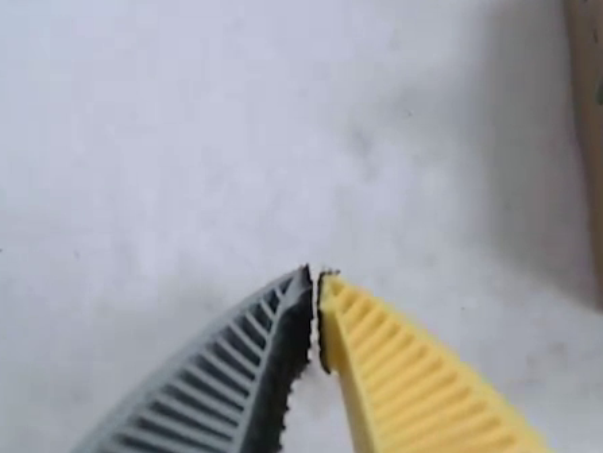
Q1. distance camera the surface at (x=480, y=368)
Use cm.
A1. 17.2

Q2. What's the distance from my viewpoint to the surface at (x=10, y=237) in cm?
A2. 22.3

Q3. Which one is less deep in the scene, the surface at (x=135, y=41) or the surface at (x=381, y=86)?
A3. surface at (x=381, y=86)

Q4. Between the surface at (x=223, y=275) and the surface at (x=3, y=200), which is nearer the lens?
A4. surface at (x=223, y=275)

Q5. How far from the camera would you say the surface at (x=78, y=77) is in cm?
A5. 25.9

